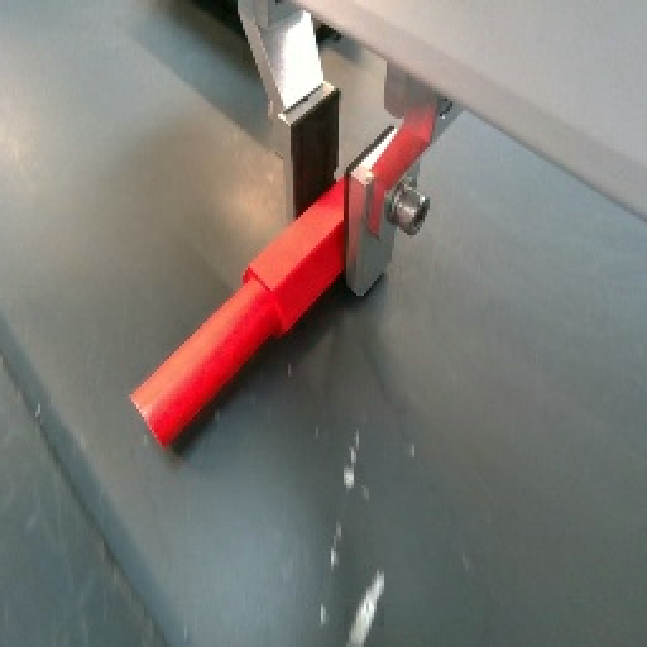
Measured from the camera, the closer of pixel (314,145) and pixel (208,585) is pixel (208,585).
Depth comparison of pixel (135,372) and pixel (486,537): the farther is pixel (135,372).
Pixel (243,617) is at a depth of 10 centimeters.
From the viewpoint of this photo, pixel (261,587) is 10 centimeters away.
